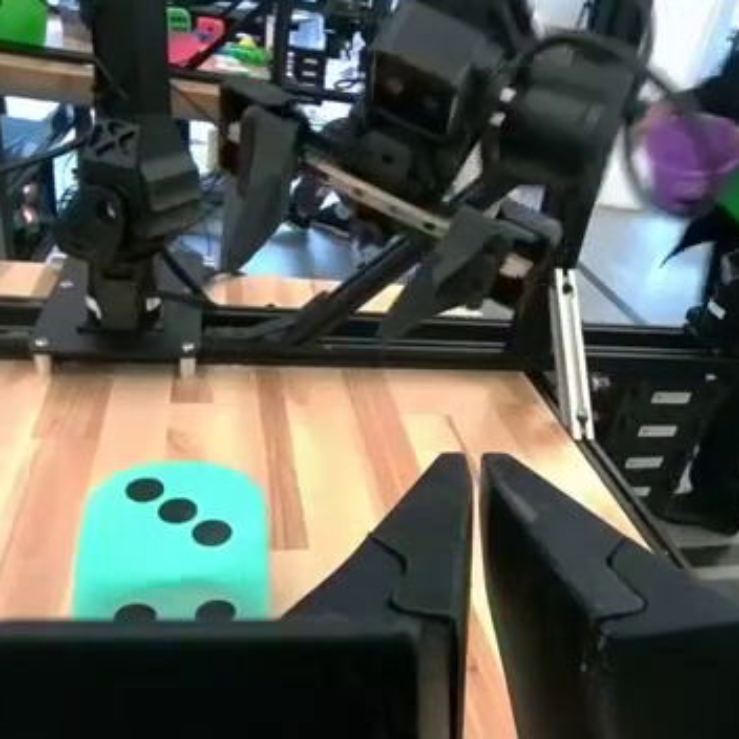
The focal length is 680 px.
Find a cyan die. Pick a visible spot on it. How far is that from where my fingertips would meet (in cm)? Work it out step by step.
Where the fingertips would meet: pixel (483, 486), depth: about 11.0 cm
Cyan die: pixel (171, 559), depth: about 28.7 cm
Forward = object depth - fingertip depth = 28.7 - 11.0 = 17.7 cm
Right of the fingertips: about -11.6 cm
Down from the fingertips: about 6.2 cm
Total distance = sqrt(forward^2 + right^2 + down^2) = sqrt(17.7^2 + (-11.6)^2 + 6.2^2) = 22.1 cm
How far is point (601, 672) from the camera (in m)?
0.057
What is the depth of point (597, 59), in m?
0.366
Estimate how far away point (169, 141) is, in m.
0.482
